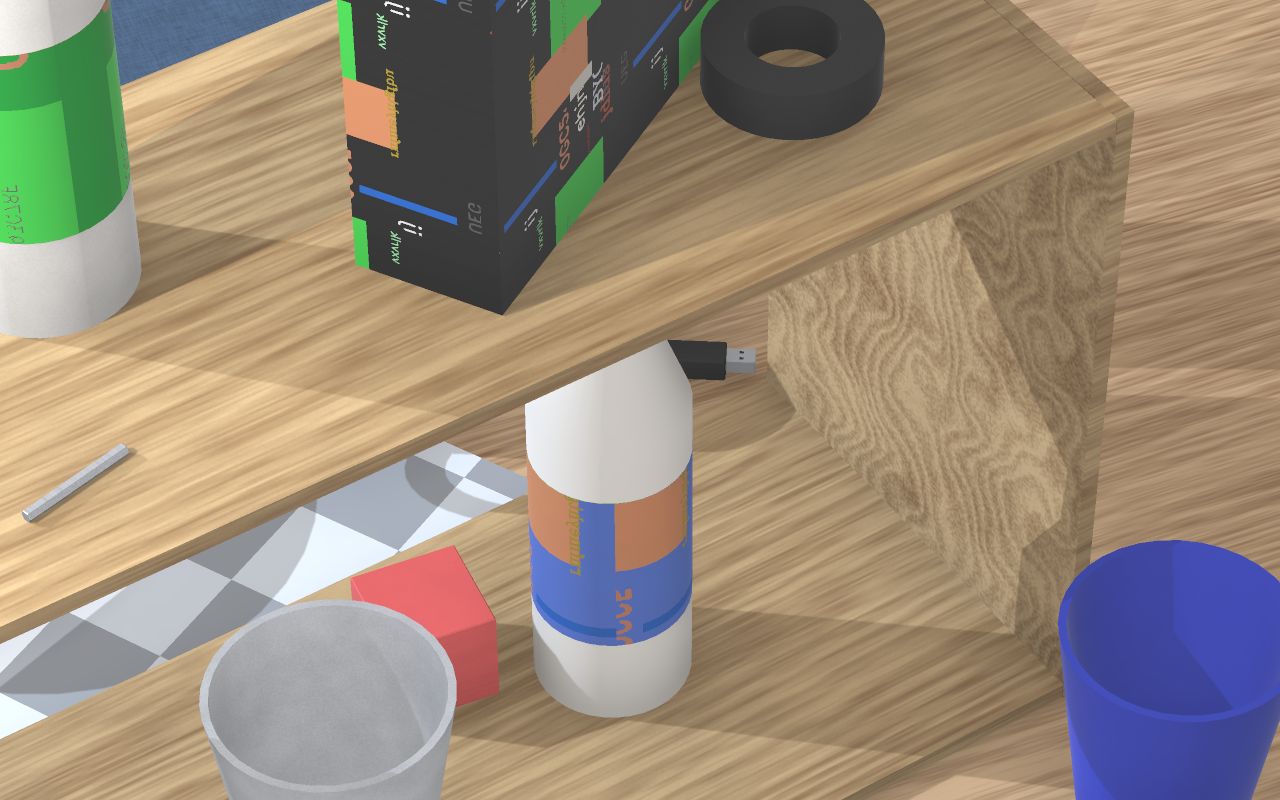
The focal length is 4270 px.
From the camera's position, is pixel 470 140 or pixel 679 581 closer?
pixel 470 140

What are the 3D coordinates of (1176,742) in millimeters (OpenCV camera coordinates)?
(187, 119, 1484)

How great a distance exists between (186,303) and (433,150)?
10.1cm

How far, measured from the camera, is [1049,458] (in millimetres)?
1546

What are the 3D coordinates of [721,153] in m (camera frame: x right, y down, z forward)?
(0.027, -0.081, 1.400)

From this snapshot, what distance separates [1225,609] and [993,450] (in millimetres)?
106

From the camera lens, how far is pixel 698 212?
1.380 metres

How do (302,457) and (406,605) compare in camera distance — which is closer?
(302,457)

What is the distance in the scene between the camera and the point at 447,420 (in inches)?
51.67

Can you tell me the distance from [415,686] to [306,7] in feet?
5.148

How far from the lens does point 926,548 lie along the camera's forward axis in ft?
5.445

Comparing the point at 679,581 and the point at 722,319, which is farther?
the point at 722,319

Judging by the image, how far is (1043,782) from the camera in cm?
158.5

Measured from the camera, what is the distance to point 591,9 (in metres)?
1.330

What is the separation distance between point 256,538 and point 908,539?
25.5 centimetres

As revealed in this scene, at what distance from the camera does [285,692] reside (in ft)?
5.025

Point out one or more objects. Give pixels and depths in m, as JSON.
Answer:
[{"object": "plug", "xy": [712, 359], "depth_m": 1.731}]

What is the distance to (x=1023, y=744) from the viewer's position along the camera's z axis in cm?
159.8
